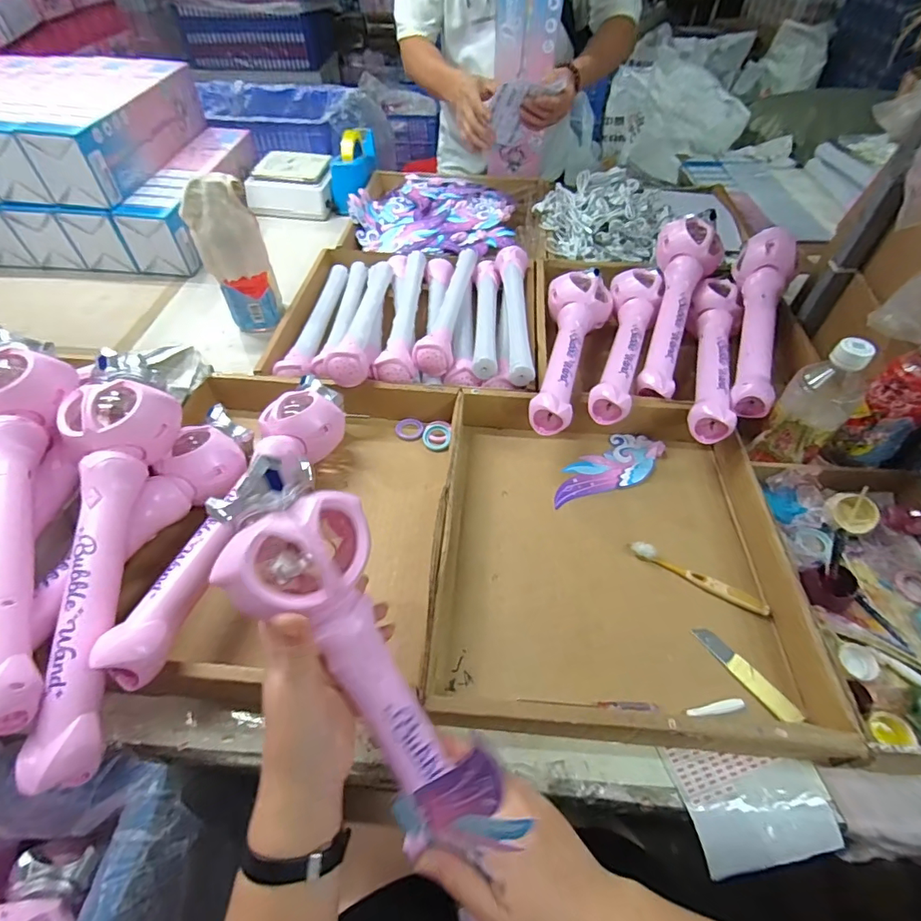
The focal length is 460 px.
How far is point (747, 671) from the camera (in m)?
0.428
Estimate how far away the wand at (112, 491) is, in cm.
41.1
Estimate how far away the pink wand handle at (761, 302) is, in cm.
62.4
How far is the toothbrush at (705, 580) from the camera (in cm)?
48.8
